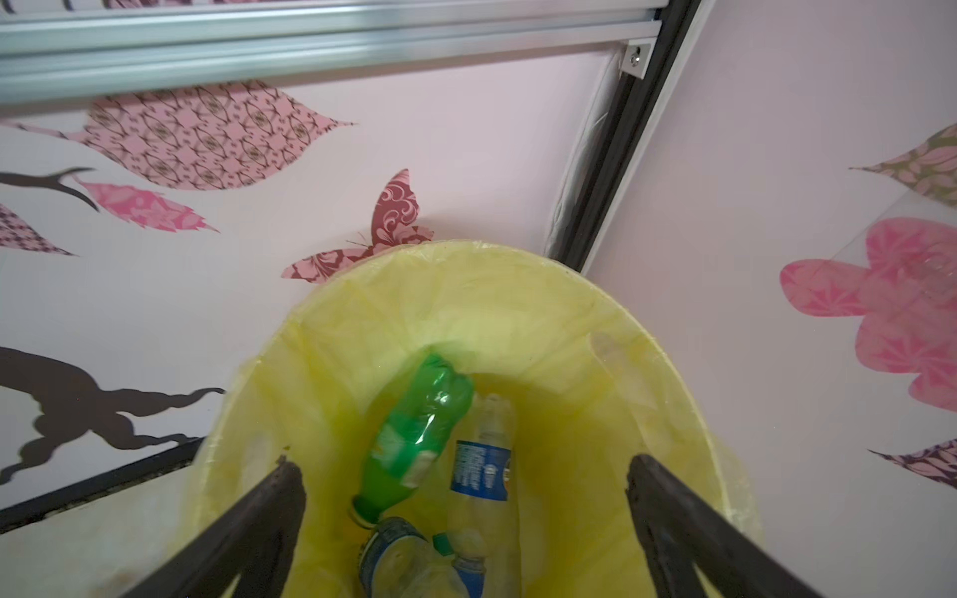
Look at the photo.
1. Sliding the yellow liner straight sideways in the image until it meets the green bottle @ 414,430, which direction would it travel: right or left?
left
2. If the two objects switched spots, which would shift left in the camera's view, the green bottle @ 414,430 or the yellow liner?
the yellow liner
